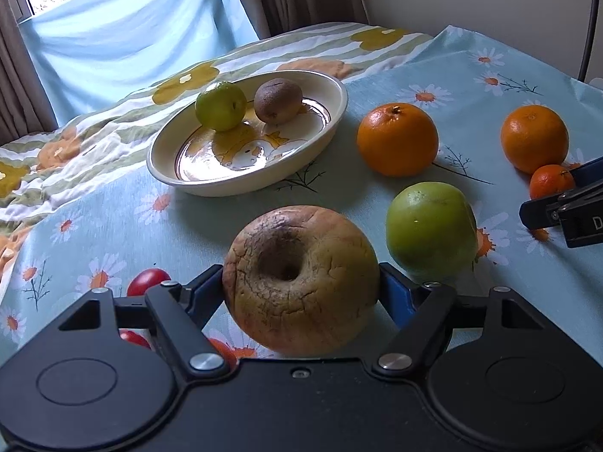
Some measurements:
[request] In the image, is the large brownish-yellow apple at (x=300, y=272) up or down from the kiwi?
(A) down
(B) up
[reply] A
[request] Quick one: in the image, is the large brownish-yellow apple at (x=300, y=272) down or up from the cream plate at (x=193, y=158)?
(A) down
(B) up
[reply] A
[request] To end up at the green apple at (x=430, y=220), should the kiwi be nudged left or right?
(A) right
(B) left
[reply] A
